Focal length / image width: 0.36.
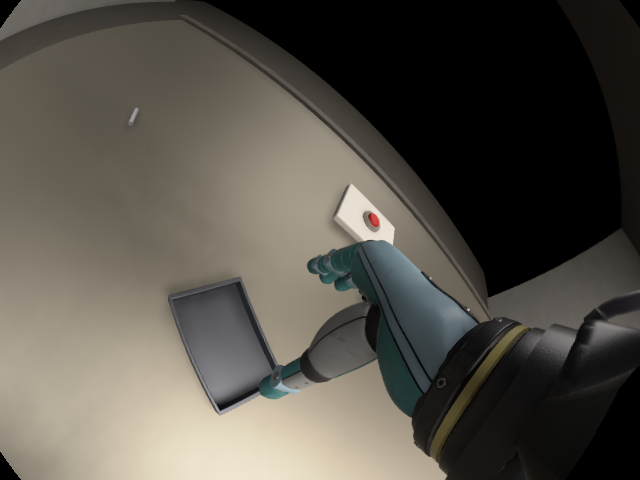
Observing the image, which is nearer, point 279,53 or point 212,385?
point 212,385

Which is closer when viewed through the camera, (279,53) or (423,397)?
(423,397)

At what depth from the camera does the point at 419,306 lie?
0.077m

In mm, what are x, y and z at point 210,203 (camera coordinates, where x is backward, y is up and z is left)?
(-339, 58, 175)

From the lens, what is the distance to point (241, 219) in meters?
0.366

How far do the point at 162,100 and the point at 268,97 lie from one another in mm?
329

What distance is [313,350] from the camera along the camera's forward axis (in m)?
0.107

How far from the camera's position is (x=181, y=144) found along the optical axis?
13.45 inches

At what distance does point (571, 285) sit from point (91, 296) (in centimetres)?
601.0

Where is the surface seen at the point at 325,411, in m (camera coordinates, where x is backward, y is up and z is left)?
(-0.299, -0.274, -0.009)

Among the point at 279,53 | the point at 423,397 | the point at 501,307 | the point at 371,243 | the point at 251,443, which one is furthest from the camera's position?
the point at 501,307

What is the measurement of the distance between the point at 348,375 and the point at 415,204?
3.407 metres

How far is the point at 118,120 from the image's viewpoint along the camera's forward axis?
0.265 metres

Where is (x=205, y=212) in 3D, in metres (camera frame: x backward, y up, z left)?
(-0.327, 0.043, 0.178)

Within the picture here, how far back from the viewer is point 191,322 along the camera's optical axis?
0.809 ft

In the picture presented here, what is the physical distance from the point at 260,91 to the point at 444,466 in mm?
773

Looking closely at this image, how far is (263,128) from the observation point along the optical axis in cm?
50.6

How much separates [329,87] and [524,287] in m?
5.853

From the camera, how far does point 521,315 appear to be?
133.88 inches

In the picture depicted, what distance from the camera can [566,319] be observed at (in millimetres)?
2399

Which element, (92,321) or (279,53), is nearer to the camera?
(92,321)

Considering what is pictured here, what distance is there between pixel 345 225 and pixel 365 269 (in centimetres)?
39.9

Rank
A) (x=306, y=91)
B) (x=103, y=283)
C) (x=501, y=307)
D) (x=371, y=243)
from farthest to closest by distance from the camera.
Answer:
(x=501, y=307), (x=306, y=91), (x=103, y=283), (x=371, y=243)
